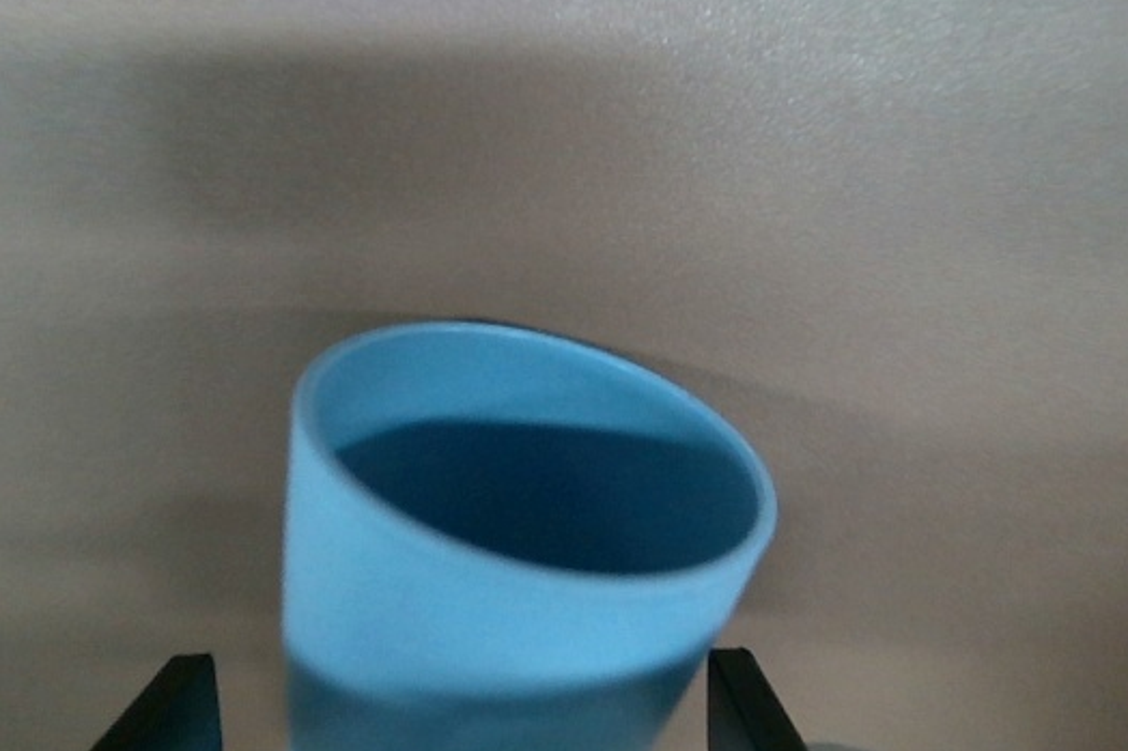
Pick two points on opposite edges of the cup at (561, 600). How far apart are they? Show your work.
True size ≈ 6.9 cm
Edges: (285, 600), (735, 600)
Apparent size = 735 - 285 = 450 px
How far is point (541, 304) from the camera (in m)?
0.151
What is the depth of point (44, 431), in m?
0.165
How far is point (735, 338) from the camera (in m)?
0.152
